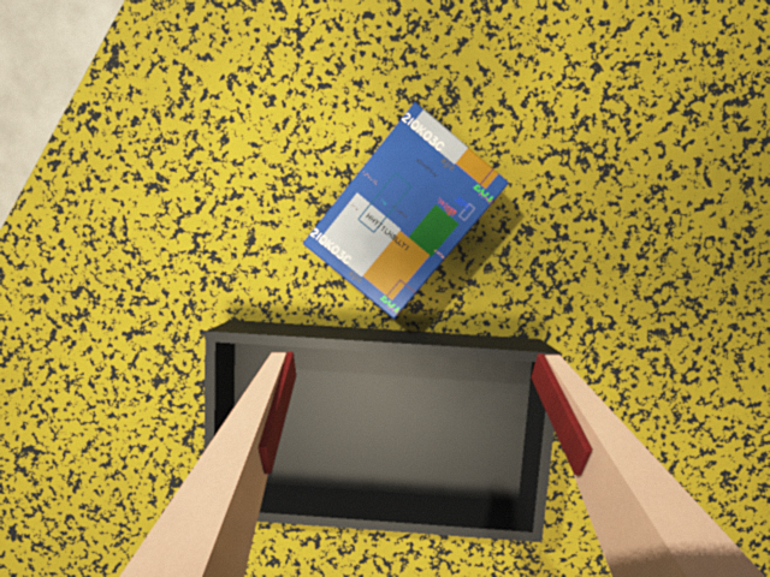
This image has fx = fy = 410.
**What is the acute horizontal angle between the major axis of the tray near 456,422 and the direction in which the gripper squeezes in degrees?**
approx. 3°

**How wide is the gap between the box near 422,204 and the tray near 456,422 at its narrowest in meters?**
approx. 0.011 m

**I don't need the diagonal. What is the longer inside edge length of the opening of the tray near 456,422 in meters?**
approx. 0.178 m

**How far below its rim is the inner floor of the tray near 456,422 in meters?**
approx. 0.027 m

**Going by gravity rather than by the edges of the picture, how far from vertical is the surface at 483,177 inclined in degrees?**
approx. 90°

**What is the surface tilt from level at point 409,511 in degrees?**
approx. 90°

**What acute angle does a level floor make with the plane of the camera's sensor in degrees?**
approx. 6°

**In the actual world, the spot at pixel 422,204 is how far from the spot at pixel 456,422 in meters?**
approx. 0.131 m

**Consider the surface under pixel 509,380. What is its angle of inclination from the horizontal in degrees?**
approx. 0°

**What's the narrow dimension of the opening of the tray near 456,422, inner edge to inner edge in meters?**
approx. 0.096 m

